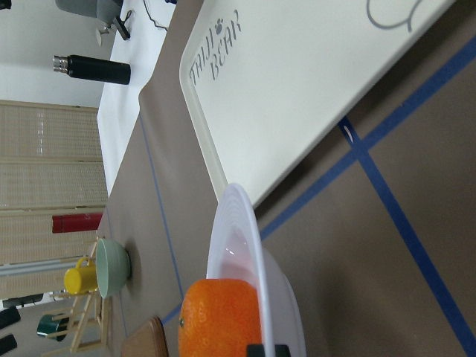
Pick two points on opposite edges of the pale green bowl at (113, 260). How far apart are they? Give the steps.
Actual span: about 11.8 cm
Edge pixels: (113, 240), (113, 294)
Span in the image = 294 - 240 = 54 px
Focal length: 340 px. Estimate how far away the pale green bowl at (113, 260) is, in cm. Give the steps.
Distance = focal length * actual span / span in the image = 340 * 11.8 / 54 = 74.3 cm
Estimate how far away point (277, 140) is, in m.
0.331
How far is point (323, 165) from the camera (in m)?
0.285
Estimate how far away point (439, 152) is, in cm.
20.7
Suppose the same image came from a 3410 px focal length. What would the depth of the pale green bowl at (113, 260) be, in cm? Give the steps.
Distance = focal length * actual span / span in the image = 3410 * 11.8 / 54 = 745.1 cm
